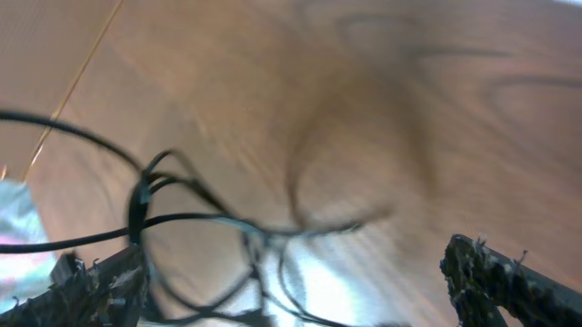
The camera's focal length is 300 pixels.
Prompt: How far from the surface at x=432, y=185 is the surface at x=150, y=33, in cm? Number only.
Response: 63.9

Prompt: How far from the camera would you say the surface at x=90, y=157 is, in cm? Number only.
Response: 66.0

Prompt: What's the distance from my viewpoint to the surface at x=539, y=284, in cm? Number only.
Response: 6.3

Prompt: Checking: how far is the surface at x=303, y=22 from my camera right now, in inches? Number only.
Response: 17.4

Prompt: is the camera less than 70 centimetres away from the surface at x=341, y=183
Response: Yes.

